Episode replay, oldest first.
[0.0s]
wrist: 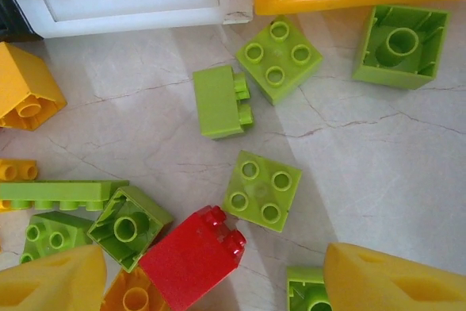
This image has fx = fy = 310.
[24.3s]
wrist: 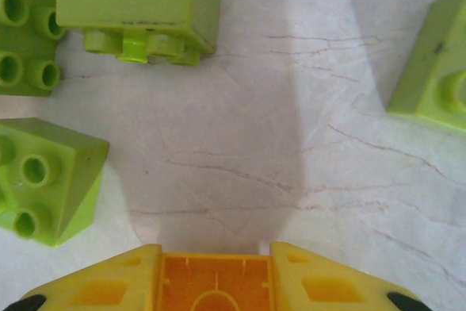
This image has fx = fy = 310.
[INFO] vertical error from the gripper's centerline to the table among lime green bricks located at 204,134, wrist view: Up: 3.1 cm.
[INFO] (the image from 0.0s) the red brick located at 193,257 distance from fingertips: 5.4 cm.
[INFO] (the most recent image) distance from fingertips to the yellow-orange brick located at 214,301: 1.3 cm.
